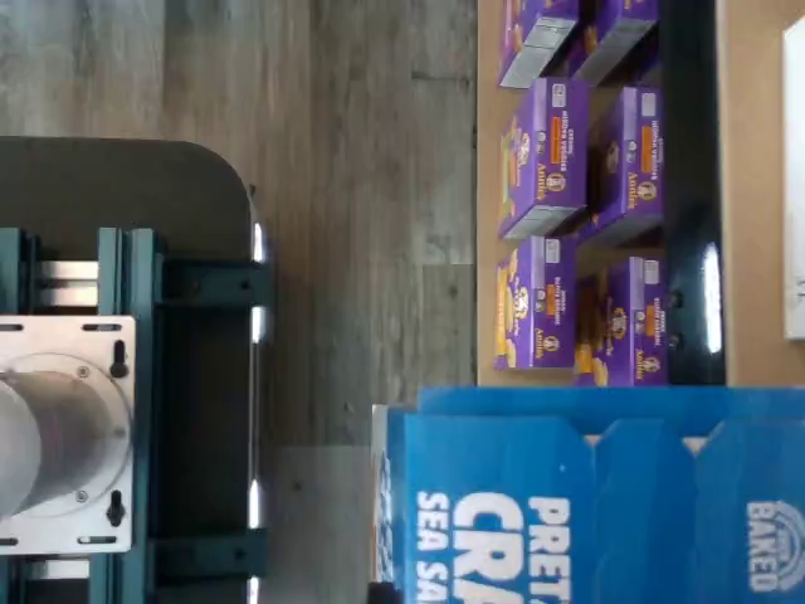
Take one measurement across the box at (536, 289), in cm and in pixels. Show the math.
True size: about 13.8 cm
Opposite edges: (534, 368), (539, 236)
Size in pixels = sqrt((539 - 534)^2 + (368 - 236)^2) = 132 px
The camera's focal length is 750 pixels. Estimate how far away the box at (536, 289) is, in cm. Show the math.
Distance from the camera = focal length * true size / size in pixels = 750 * 13.8 / 132 = 78.4 cm
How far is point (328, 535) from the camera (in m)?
1.01
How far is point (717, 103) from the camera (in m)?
0.35
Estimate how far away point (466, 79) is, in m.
1.08
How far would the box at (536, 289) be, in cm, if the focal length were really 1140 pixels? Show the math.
Distance from the camera = focal length * true size / size in pixels = 1140 * 13.8 / 132 = 119.2 cm
